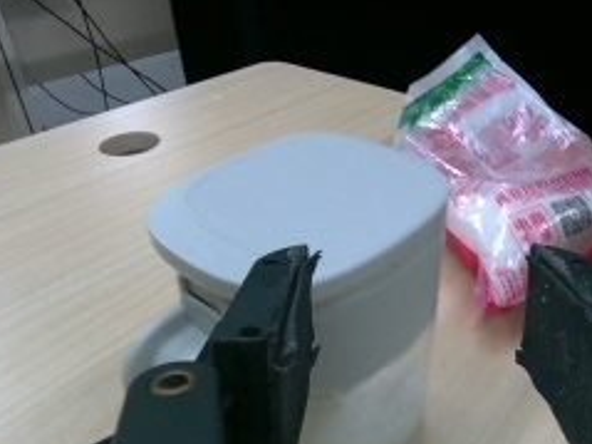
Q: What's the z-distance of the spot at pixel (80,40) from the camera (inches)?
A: 66.5in
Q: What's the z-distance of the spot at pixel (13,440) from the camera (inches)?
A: 11.6in
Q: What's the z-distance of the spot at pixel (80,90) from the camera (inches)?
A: 65.3in
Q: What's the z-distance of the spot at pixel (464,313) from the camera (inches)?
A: 11.2in
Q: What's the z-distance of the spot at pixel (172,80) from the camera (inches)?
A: 72.2in
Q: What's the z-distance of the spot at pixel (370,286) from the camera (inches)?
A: 6.7in
